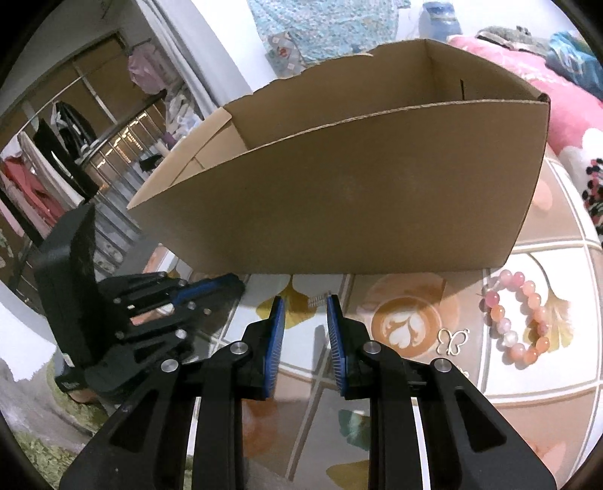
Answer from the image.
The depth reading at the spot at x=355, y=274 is 16.3 centimetres.
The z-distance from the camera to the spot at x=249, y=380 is 6.7 centimetres.
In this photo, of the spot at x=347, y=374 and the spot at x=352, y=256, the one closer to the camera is the spot at x=347, y=374.
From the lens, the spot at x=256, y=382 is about 6.6 centimetres away.
